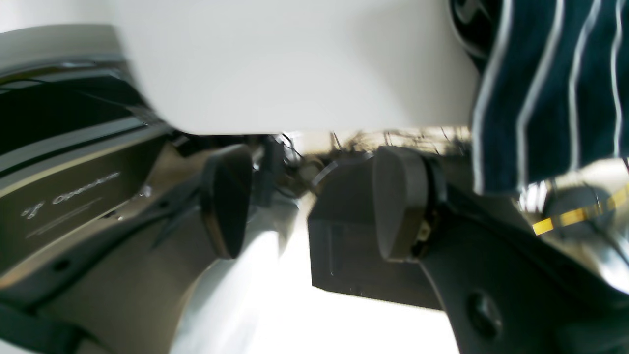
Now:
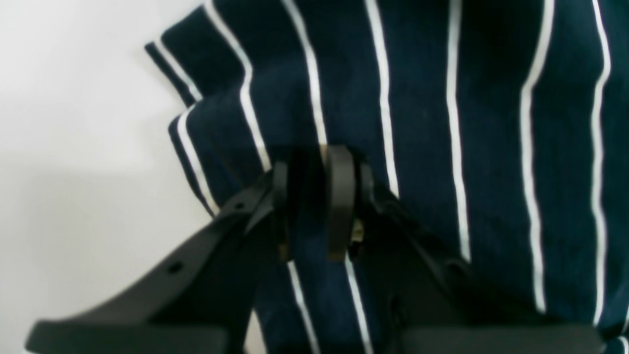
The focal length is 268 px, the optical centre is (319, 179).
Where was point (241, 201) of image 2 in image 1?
on the gripper
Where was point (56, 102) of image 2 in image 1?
out of view
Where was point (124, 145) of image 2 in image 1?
out of view
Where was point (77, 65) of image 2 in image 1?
out of view
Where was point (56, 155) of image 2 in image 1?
out of view
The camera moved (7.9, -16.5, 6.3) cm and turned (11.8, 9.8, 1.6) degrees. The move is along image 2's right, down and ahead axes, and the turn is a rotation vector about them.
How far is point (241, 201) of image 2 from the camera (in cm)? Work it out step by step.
Same point in image 1: it moves with the camera, so can't triangulate
Estimated depth ≈ 8.8 cm
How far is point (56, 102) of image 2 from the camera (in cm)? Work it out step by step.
Same point in image 1: out of view, so can't triangulate
Estimated depth ≈ 12.5 cm
